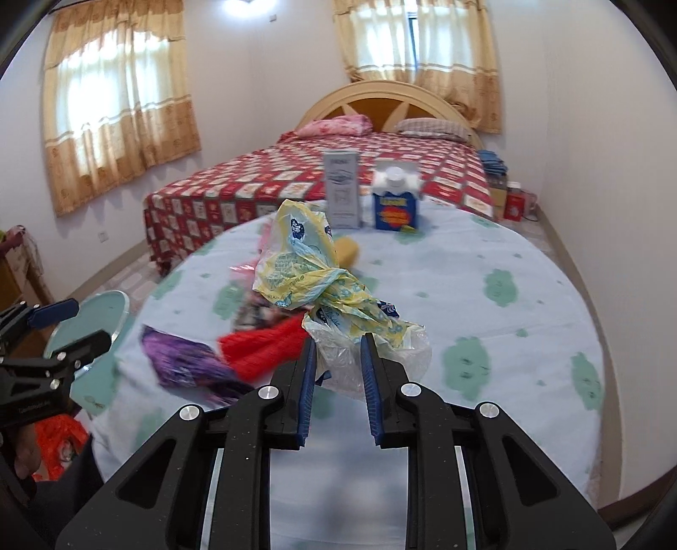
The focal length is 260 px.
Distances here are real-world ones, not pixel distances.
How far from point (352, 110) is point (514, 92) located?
1.643 m

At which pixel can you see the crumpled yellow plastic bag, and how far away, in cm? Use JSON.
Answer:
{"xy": [313, 271], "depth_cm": 14.5}

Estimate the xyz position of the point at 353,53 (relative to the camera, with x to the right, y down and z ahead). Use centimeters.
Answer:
(18.6, -226.0, 190.3)

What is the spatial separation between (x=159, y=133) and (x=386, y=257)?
2.484 meters

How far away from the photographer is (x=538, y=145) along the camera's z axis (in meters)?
1.623

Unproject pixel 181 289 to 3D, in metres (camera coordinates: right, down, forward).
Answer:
(-0.214, 0.016, 0.320)

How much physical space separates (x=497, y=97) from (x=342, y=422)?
2.625 meters

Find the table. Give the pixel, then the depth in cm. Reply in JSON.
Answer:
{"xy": [529, 339], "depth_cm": 20.0}

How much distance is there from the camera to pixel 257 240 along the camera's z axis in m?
0.419

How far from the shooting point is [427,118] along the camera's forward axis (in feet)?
5.984

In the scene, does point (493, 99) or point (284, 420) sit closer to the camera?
point (284, 420)

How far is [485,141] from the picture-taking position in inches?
74.61

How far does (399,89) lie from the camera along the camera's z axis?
6.393 ft

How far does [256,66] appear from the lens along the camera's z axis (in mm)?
2342

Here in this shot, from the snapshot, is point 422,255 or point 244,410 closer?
point 244,410

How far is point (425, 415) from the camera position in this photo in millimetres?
62

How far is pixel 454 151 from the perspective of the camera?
4.184 feet

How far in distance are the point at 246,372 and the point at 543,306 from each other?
32.0 centimetres

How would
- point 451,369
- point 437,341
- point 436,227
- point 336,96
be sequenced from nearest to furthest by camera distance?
point 451,369
point 437,341
point 436,227
point 336,96
